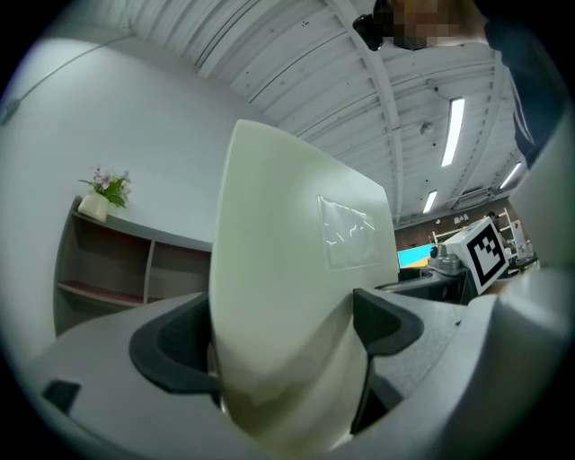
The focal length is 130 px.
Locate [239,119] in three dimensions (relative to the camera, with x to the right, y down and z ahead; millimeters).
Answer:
(-438, -995, 995)

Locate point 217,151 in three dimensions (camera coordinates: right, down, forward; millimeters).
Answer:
(-459, -508, 765)

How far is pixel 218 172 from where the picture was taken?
74.6 centimetres

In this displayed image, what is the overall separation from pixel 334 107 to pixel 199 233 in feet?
6.327

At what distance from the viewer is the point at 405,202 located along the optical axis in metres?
3.338

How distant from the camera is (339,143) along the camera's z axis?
1.786 meters

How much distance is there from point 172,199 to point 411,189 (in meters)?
4.422

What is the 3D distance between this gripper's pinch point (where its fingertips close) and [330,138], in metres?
2.202

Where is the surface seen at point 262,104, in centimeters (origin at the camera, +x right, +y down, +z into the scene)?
(-28.7, -143.1, 122.9)

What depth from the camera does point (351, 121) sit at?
4.729ft

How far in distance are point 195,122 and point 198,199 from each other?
1.862 feet

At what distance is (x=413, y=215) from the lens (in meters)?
4.071

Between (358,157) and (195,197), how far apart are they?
96.55 inches

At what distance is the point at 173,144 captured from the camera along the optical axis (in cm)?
53.8

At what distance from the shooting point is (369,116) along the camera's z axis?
1324mm

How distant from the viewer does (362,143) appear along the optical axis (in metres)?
1.751

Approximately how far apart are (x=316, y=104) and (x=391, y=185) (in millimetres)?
2603

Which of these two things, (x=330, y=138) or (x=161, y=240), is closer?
(x=161, y=240)

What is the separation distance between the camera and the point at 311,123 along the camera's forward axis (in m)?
1.497

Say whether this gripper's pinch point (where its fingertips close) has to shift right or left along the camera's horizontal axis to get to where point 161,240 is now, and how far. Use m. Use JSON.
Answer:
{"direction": "left", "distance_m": 0.541}

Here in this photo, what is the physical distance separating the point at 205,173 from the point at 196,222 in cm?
29.7
